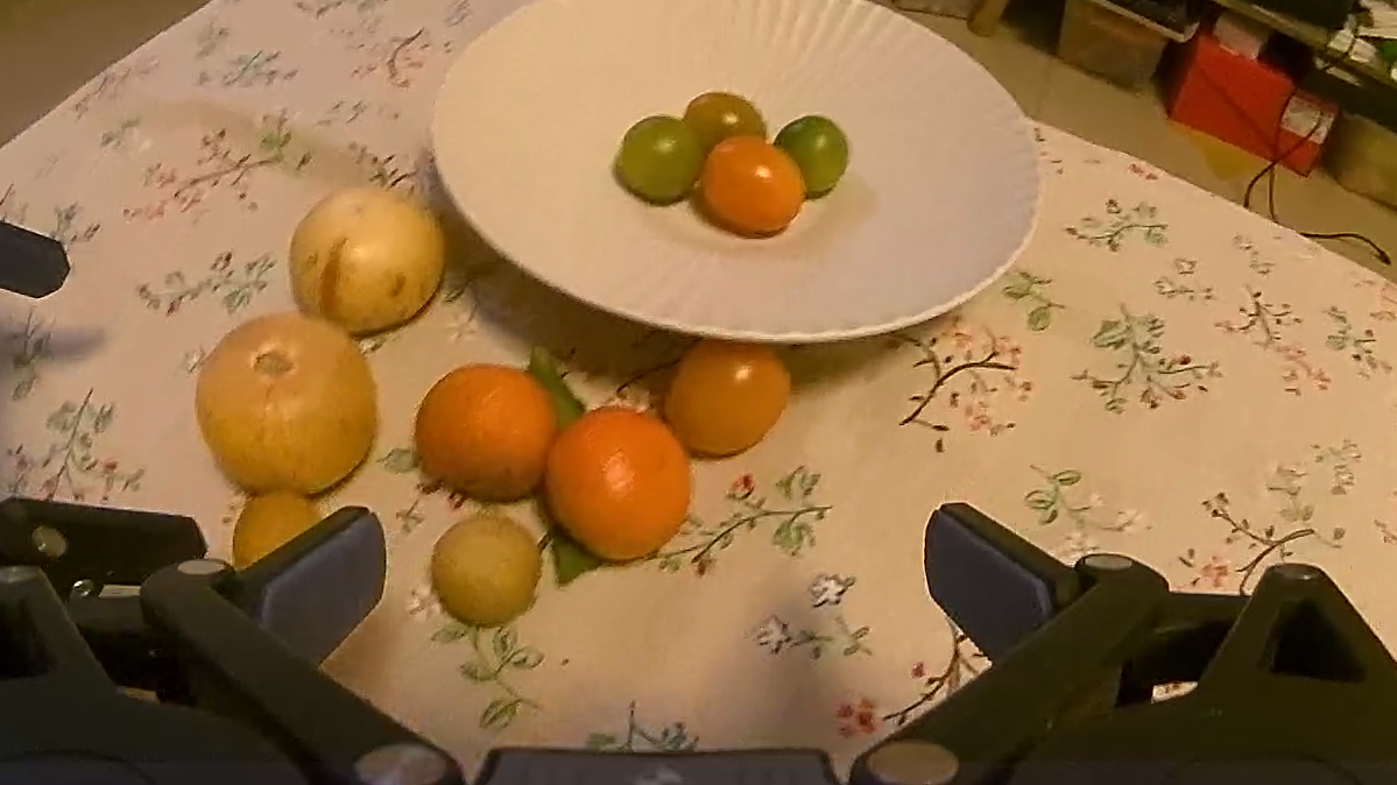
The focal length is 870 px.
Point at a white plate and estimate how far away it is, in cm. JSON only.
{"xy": [930, 213], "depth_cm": 28.5}
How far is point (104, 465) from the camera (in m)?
0.226
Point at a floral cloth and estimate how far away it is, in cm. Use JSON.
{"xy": [1183, 387], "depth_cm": 25.6}
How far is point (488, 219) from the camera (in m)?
0.249
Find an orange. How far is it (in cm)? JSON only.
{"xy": [619, 481], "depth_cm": 20.5}
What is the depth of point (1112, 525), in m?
0.220
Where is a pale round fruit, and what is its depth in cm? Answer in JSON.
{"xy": [283, 393], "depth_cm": 20.6}
